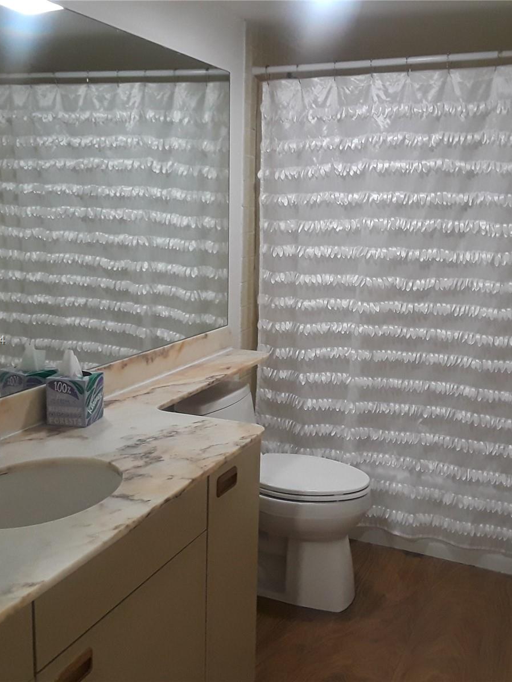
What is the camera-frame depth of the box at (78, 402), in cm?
195.4
